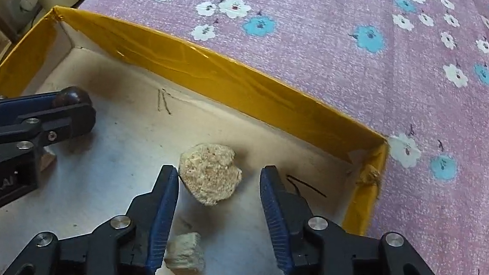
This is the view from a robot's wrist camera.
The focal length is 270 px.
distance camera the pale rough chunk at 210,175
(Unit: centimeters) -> 12.2 cm
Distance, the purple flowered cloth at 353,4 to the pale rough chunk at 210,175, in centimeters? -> 17.8 cm
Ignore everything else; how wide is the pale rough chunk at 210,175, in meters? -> 0.026 m
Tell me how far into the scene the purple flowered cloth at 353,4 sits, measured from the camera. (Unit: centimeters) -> 18.8 cm
